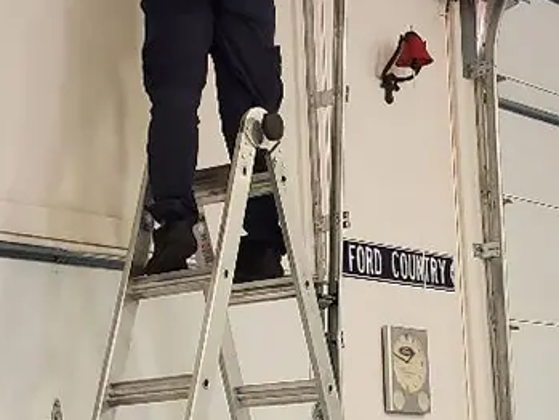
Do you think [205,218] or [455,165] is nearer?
[205,218]

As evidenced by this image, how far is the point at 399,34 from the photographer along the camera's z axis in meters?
5.33

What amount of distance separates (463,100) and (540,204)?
2.00 ft

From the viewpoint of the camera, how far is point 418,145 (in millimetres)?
5333

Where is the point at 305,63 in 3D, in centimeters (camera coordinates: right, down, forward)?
(8, -48, 487)

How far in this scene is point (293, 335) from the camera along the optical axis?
4.61 meters

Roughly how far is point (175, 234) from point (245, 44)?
595mm

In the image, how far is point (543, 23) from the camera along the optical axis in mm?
6075

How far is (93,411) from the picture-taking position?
3798mm

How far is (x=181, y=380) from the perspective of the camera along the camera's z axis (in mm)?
3589

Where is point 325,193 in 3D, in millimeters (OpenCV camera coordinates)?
(149, -54, 4816)

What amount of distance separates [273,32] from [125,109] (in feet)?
1.57

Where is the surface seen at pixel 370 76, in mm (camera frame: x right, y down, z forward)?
(315, -461, 5163)

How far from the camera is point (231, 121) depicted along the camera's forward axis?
4.09 metres

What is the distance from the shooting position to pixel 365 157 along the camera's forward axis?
5070 mm

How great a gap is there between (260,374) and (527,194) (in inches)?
70.7

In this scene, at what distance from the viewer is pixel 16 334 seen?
3842 mm

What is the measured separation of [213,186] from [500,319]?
191 centimetres

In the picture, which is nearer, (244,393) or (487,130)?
(244,393)

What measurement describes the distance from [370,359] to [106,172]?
1.26 meters
